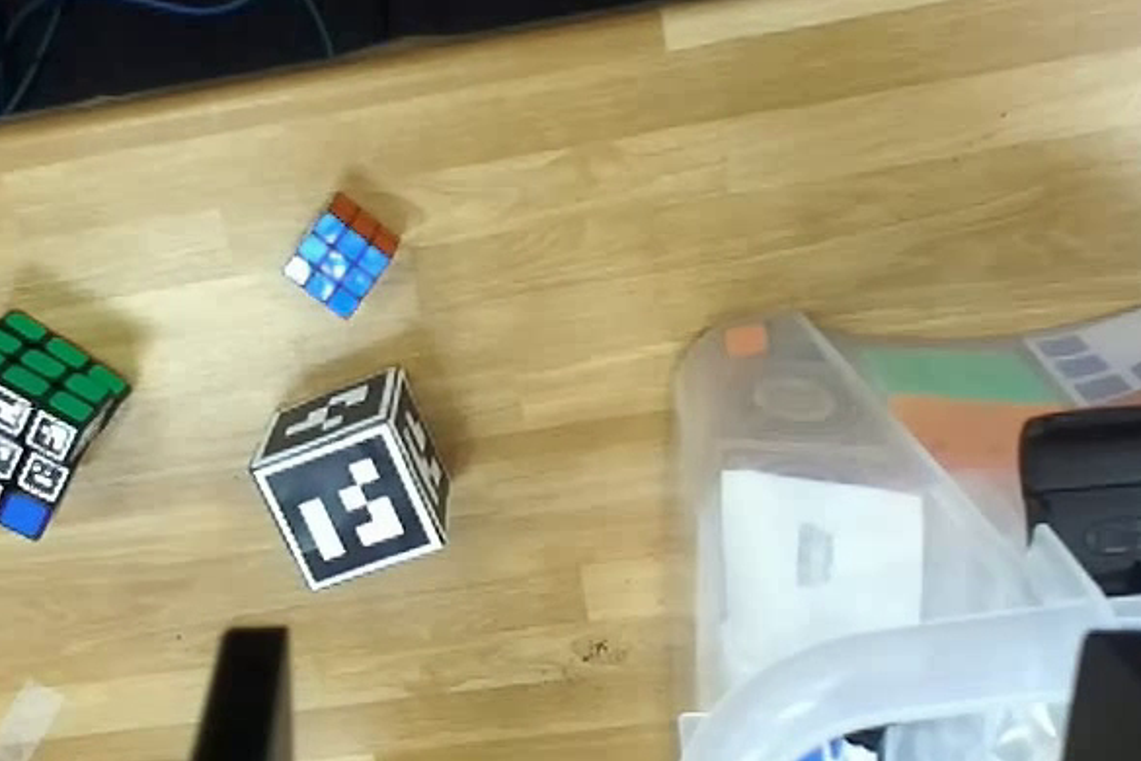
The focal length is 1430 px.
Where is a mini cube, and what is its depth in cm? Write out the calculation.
Location: (342, 256)
Edges: (312, 297), (372, 215)
Size in pixels = sqrt((372 - 312)^2 + (297 - 215)^2) = 102 px
Actual size: about 3.7 cm
Depth = focal length * actual size / size in pixels = 1430 * 3.7 / 102 = 51.9 cm
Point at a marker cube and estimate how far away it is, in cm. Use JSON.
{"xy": [352, 480], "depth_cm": 51.7}
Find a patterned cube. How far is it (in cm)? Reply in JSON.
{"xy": [16, 424], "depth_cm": 51.4}
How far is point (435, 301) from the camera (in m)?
0.543
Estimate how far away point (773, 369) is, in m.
0.481
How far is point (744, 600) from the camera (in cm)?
43.6
